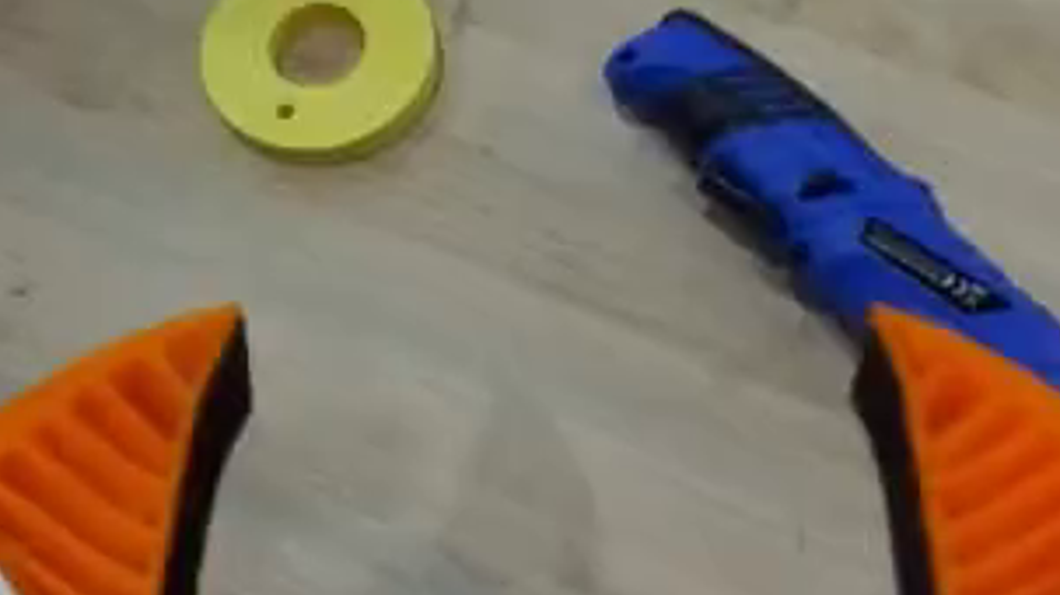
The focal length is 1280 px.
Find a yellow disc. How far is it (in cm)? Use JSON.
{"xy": [309, 124], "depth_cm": 46.7}
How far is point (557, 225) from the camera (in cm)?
46.4
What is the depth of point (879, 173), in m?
0.424
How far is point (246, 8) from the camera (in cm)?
48.8
